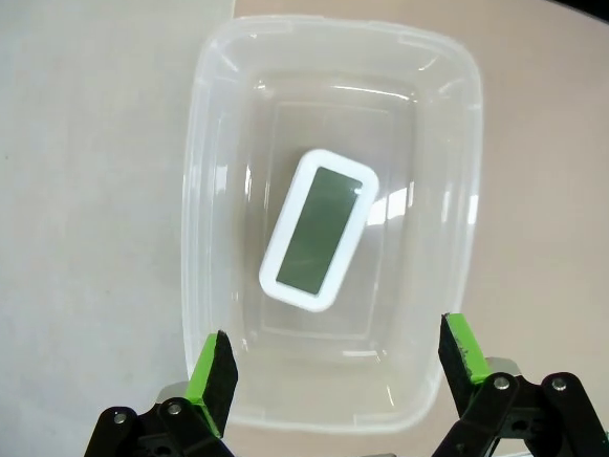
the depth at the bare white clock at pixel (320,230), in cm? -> 32.3
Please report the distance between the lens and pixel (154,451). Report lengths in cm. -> 9.5
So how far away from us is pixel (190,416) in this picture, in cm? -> 9.6
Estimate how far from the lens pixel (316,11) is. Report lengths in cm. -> 33.4
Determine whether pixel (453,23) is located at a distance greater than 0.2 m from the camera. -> Yes
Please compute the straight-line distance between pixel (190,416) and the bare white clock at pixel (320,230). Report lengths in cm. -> 23.8
